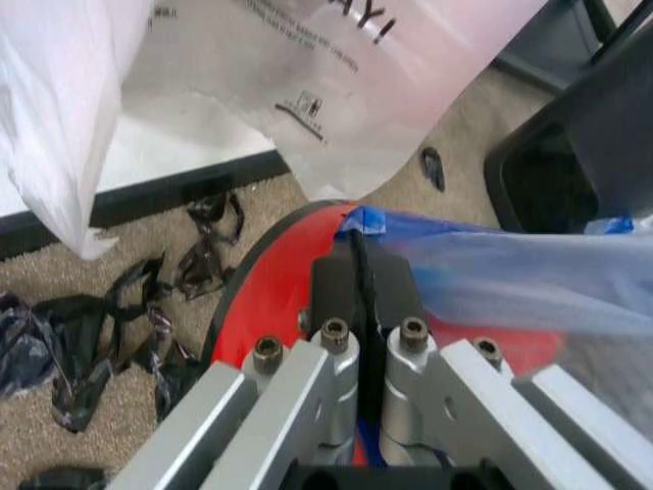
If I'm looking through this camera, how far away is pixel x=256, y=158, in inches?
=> About 17.0 in
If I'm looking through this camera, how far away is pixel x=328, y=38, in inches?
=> About 8.0 in
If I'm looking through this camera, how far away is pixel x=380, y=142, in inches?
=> About 9.4 in
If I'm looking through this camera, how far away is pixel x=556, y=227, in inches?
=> About 24.5 in
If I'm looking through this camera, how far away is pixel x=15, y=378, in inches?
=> About 12.1 in
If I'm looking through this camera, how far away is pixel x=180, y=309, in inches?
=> About 15.2 in
